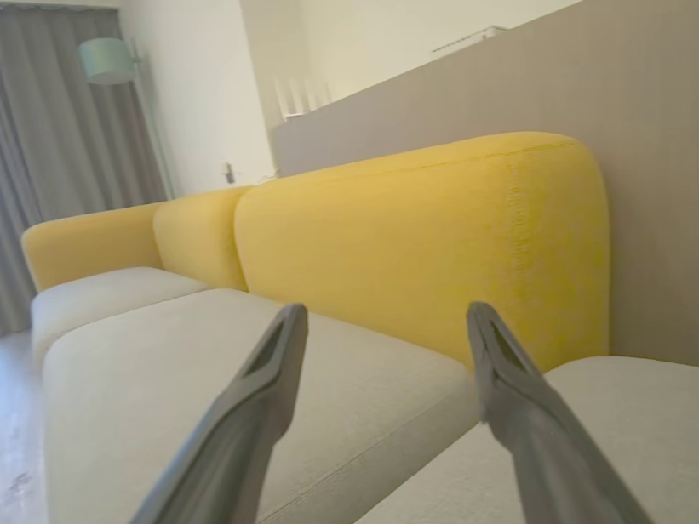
What's the camera depth reading for the spot at (105, 196)? Roughly is fine.
3.1 meters
How far away from the viewer does the spot at (205, 378) sit? Roughly is fine.
0.7 meters
How far away does the spot at (294, 198) sit from the point where this was shot? Roughly is fine.
1.1 meters
Figure out the depth difference between the spot at (68, 106) and the closer spot at (140, 344)
Roughly is fine.
2.0 meters
Camera distance of the spot at (106, 2)? Roughly is fine.
3.0 meters
From where this photo was taken, how far away is the spot at (8, 81)? Roughly is fine.
2.8 meters
